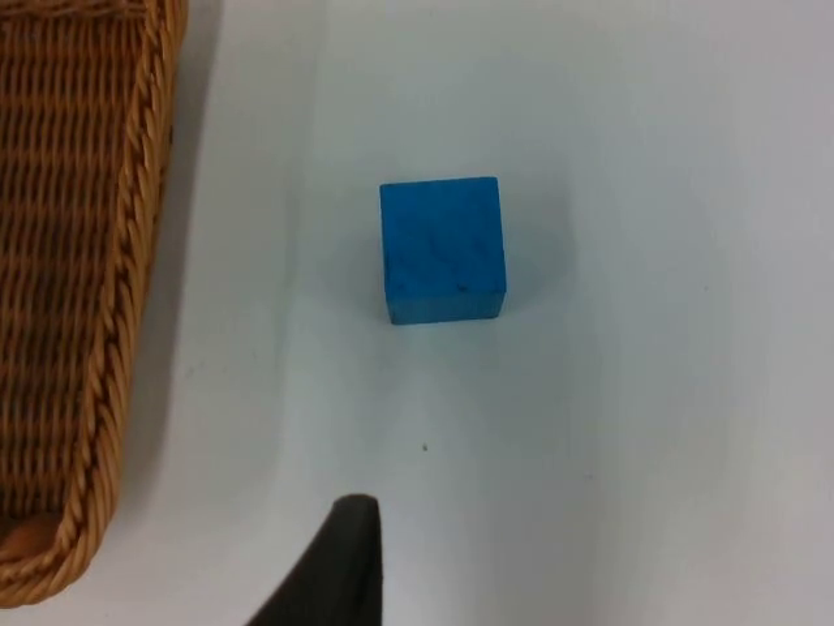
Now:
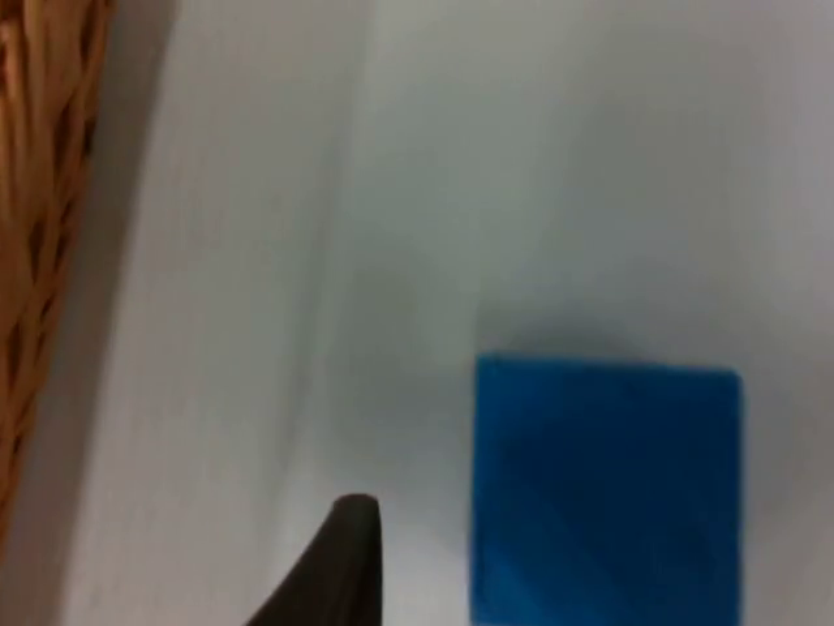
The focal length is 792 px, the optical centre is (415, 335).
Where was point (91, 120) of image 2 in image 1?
[173, 128]
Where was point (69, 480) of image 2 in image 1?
[171, 315]
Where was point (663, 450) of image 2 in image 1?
[467, 212]
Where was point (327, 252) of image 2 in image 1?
[304, 184]
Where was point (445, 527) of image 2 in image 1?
[381, 314]
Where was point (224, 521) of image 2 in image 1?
[260, 325]
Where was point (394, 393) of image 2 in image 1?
[347, 250]
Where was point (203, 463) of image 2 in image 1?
[246, 298]
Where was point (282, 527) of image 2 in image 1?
[292, 325]
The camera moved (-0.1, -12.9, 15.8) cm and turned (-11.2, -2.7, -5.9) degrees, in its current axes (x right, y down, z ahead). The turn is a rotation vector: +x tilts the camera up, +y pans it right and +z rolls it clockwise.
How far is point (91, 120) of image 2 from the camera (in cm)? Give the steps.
Match in image 1: (173, 128)
Lens distortion: small
Corrected for the turn = (173, 128) rotated by (11.2, 2.7, 5.9) degrees = (228, -69)
Disparity in y = -69 - 120 = -189 px
Pixels from centre = -69 - 335 = -404 px
Depth = (focal length * move down - pixels from centre * move ahead) / disparity = (792 * (-12.9) - (-404) * 15.8) / (-189) = (-10216.8 - (-6383.2)) / (-189) = -3833.6 / (-189) = 20.3 cm
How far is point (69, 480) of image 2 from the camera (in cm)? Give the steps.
Match in image 1: (171, 315)
Lens distortion: small
Corrected for the turn = (171, 315) rotated by (11.2, 2.7, 5.9) degrees = (217, 135)
Disparity in y = 135 - 480 = -345 px
Pixels from centre = 135 - 335 = -200 px
Depth = (focal length * move down - pixels from centre * move ahead) / disparity = (792 * (-12.9) - (-200) * 15.8) / (-345) = (-10216.8 - (-3160)) / (-345) = -7056.8 / (-345) = 20.5 cm
